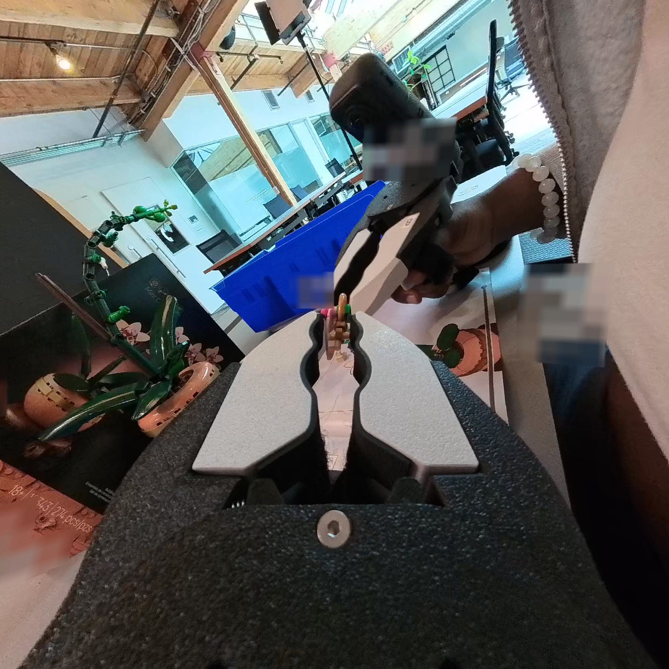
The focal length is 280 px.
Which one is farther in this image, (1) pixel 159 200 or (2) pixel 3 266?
(1) pixel 159 200

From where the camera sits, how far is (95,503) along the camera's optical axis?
0.902 feet

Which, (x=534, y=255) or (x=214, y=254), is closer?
(x=534, y=255)

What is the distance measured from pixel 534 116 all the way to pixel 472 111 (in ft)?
9.382

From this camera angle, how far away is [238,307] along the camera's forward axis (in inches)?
17.73

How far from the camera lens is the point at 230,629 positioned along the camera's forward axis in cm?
4.0

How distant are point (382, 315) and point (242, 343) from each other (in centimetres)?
30.1

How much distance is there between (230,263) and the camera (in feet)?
9.028

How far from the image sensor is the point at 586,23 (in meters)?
0.098

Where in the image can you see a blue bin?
(282, 278)

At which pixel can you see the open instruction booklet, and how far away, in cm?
[467,347], 21.2 cm

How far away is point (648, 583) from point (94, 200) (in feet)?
18.321

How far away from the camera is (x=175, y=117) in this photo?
14.892ft

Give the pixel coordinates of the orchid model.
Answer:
(174, 383)

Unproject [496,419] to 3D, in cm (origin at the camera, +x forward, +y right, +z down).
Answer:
(7.4, 4.3, 2.2)

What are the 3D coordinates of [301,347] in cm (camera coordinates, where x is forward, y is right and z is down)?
(10.2, -1.2, 0.5)

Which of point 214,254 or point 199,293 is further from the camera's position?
point 199,293

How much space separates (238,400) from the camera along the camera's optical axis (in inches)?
3.19

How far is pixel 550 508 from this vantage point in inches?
2.19

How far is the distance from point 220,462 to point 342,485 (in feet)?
0.413
